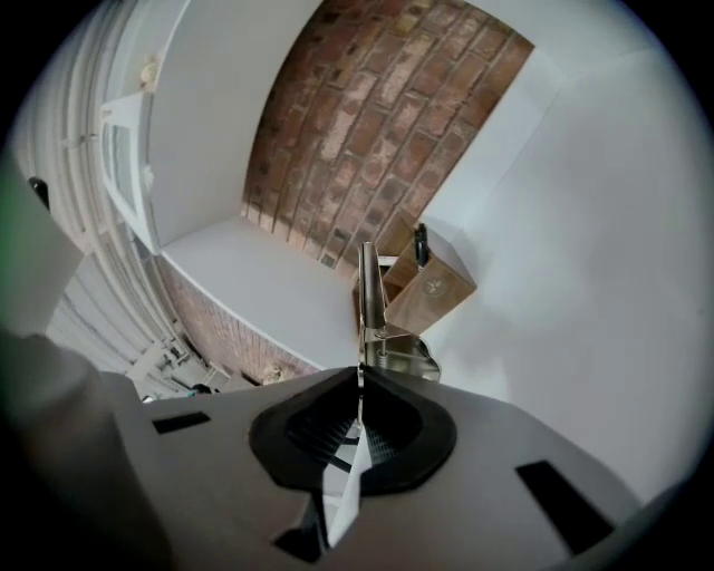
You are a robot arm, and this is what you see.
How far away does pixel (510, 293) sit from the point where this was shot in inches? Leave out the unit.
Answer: 5.5
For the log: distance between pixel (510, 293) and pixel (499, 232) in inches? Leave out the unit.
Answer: 4.1
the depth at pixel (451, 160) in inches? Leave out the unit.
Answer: 11.4
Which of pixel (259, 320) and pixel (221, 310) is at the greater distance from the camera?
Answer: pixel (221, 310)
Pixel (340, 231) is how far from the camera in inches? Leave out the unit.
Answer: 17.9
